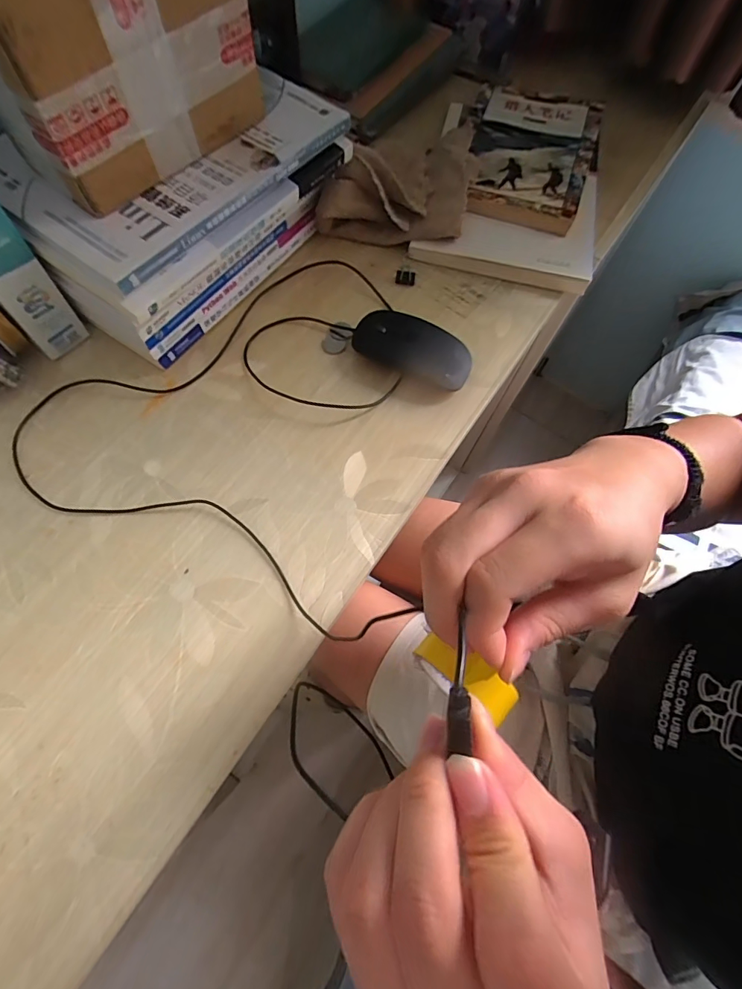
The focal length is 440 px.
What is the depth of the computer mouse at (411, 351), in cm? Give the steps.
Endpoints: (356, 325), (471, 370)
Actual size ~ 11.4 cm
Size in the image = sqrt((471 - 356)**2 + (370 - 325)**2) = 123 px
Distance = focal length * actual size / size in the image = 440 * 11.4 / 123 = 40.8 cm
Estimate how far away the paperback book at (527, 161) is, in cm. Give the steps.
Endpoints: (536, 95), (536, 230)
Actual size ~ 15.5 cm
Size in the image = 230 - 95 = 135 px
Distance = focal length * actual size / size in the image = 440 * 15.5 / 135 = 50.5 cm
